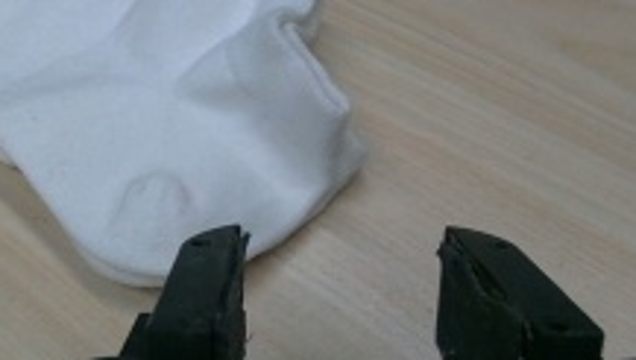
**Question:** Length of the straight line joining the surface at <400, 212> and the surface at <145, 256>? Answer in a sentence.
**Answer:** They're about 0.061 meters apart.

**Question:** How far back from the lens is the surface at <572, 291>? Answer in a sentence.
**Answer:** Its depth is about 0.141 meters.

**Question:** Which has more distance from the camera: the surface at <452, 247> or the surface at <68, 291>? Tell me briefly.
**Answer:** Farther: the surface at <68, 291>

